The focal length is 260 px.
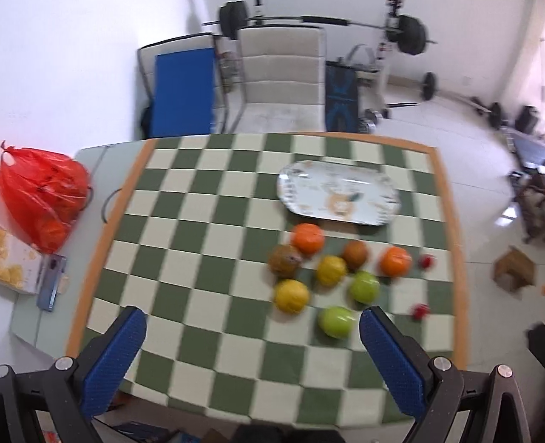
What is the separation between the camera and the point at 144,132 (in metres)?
1.21

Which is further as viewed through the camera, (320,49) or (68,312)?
(320,49)

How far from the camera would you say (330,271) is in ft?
1.50

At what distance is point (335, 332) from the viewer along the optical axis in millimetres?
425

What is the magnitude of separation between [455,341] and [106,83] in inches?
58.11

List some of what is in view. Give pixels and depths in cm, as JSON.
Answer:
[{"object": "red plastic bag", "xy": [36, 194], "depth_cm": 46.4}]

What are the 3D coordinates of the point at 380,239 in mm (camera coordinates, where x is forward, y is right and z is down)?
(538, 239, 37)

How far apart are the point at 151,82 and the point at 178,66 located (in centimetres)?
23.5

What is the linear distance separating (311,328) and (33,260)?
778 millimetres

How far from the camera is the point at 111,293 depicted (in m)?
0.49

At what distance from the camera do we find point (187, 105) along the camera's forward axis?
1081 millimetres

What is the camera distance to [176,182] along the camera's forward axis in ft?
2.09

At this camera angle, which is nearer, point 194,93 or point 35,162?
point 35,162

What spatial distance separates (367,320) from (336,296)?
39.8 cm

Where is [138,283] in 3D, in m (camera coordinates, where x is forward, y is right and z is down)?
(0.506, -0.292, 0.135)

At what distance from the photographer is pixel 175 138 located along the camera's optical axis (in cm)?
72.4

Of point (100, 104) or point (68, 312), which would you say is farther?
point (100, 104)

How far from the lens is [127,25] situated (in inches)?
33.62
